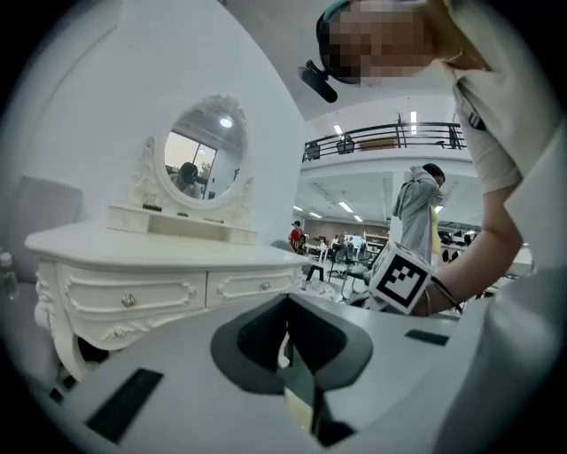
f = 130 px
### Find which of pixel <309, 269> and pixel <316, 149> lies farther from the camera.
pixel <316, 149>

### Which of pixel <308, 207> and pixel <369, 152> is the camera farther from?
pixel <308, 207>

### What's the distance from my viewpoint to pixel <231, 168> in m?
0.77

### Is pixel <244, 184> in front of pixel <365, 139>, as seen from the camera?
Yes

